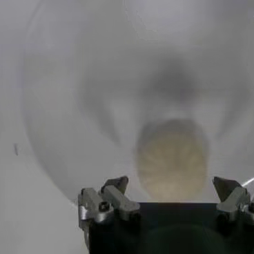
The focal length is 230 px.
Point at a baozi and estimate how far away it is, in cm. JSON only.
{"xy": [172, 164], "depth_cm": 27.8}
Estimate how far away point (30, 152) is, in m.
0.256
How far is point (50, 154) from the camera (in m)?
0.248
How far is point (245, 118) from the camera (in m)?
0.293
